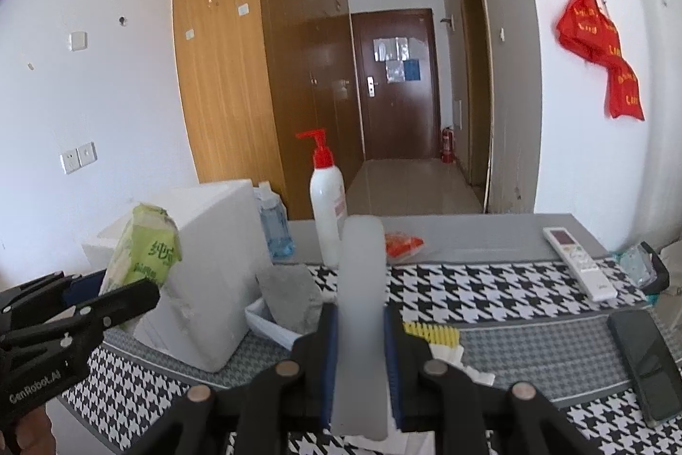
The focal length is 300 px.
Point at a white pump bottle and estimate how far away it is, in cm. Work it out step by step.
Pixel: (328, 217)
Opposite edges: (310, 201), (344, 194)
Size in the image = √((344 − 310)² + (201 − 194)²) = 35 px
Actual size ≈ 5.0 cm
Depth = focal length × actual size ÷ size in the image = 300 × 5.0 ÷ 35 = 42.9 cm
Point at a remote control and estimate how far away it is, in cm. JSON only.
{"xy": [580, 263], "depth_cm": 33.9}
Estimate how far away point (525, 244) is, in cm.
43.7
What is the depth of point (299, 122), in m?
1.682
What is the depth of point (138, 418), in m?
0.205
